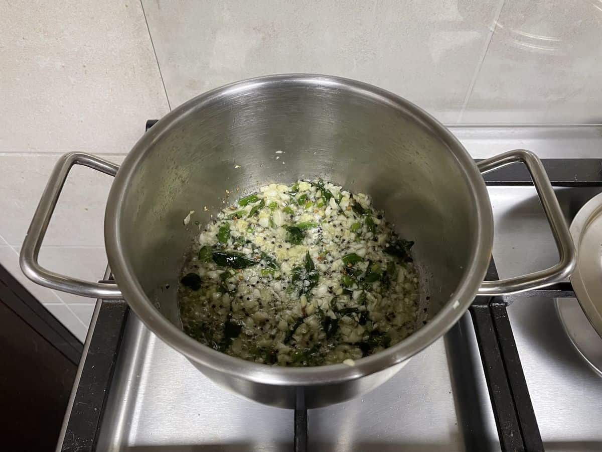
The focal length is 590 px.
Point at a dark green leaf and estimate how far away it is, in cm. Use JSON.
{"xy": [232, 259], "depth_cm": 46.6}
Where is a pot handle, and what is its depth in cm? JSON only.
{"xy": [554, 225], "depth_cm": 36.4}
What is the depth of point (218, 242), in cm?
47.9
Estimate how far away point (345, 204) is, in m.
0.49
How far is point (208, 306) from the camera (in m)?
0.45
